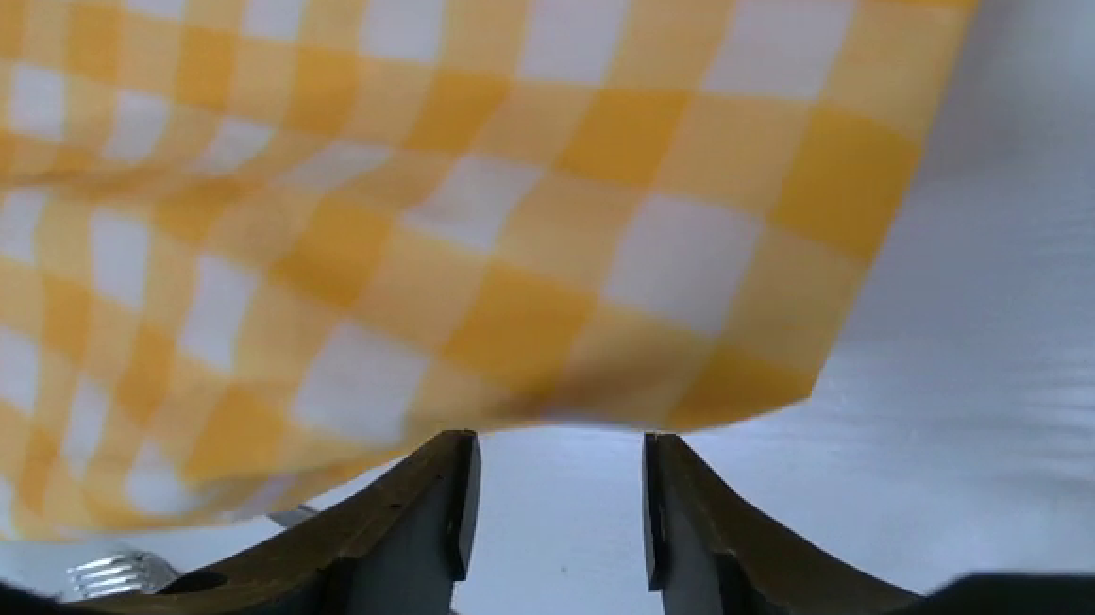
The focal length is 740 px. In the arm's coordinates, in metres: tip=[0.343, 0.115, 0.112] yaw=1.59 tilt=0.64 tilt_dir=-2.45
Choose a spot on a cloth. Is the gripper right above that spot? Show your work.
Cloth: pixel (336, 185)
Where the gripper would land: (657, 355)
Offset right in the image: about -0.098 m
Offset up in the image: about 0.039 m
Image right, in the arm's axes = (cos(yaw), sin(yaw)) = (cos(1.59), sin(1.59)) = (-0.019, 1.000)
Image up, in the arm's axes = (-sin(yaw), cos(yaw)) = (-1.000, -0.019)
Move = offset right * image right + offset up * image up = -0.098 * (-0.019, 1.000) + 0.039 * (-1.000, -0.019) = (-0.037, -0.099) m
New position = tip + move = (0.343, 0.115) + (-0.037, -0.099) = (0.306, 0.016) m
Distance to move = sqrt((-0.037)^2 + (-0.099)^2) = 0.106 m
Lined up (within 0.02 m)? 0.106 >= 0.02, so no
